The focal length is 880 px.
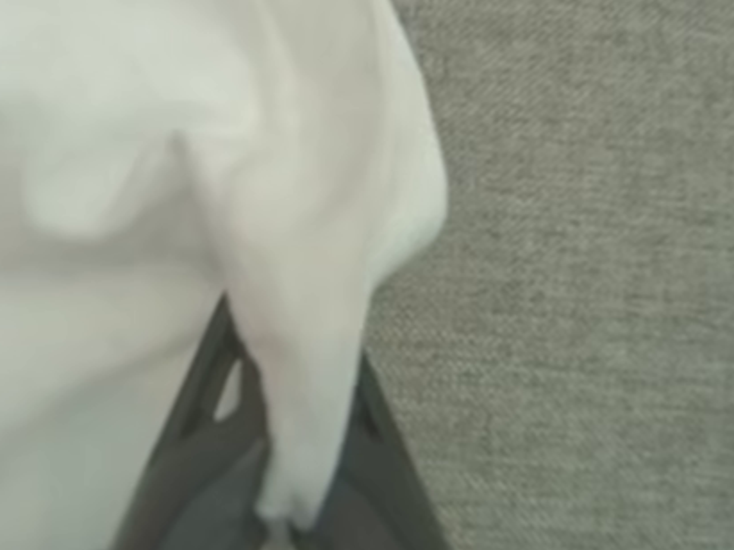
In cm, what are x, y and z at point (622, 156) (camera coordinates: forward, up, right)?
(12.4, 1.6, 3.4)

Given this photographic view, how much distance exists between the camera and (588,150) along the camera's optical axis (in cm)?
12.3

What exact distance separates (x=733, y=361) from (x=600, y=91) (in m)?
0.040

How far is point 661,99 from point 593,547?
0.061 m

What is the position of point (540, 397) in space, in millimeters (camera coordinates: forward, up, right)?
(122, -16, 23)

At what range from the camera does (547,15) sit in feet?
0.404

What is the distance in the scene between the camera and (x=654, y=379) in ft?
0.408

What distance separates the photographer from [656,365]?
12.4 centimetres

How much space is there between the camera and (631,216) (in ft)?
0.407

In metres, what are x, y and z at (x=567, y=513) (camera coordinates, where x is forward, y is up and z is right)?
(0.122, -0.031, 0.026)

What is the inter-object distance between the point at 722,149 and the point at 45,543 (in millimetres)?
105

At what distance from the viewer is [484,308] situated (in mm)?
120

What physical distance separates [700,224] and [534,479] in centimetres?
4.1

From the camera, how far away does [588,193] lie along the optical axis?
0.123 m

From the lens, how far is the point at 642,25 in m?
0.126

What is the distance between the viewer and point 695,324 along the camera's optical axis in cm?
12.5
